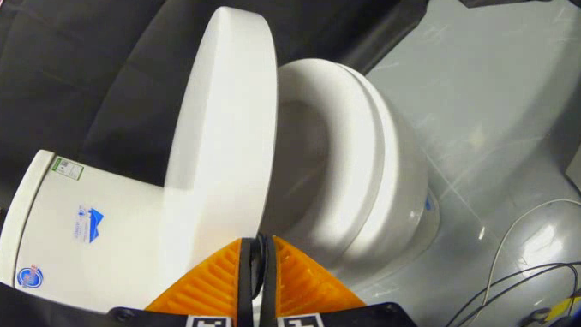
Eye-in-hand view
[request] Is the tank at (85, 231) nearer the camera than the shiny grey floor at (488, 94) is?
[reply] yes
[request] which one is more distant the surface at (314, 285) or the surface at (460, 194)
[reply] the surface at (460, 194)
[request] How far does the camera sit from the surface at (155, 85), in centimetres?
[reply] 63.9 cm
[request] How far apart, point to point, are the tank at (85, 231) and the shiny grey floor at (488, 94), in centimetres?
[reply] 84.9 cm
